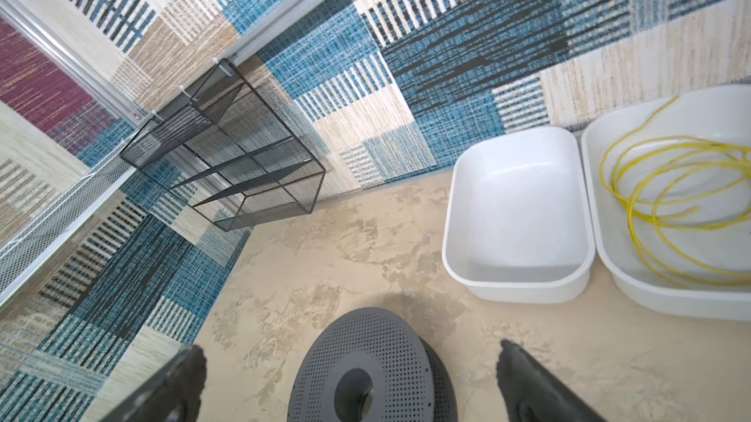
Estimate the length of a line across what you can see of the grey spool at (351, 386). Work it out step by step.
Actual span ≈ 20.1 cm
Opposite edges: (293, 386), (450, 386)
Apparent span = 450 - 293 = 157 px
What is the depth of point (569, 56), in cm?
44.5
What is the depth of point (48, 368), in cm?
58.5
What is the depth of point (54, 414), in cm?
58.0
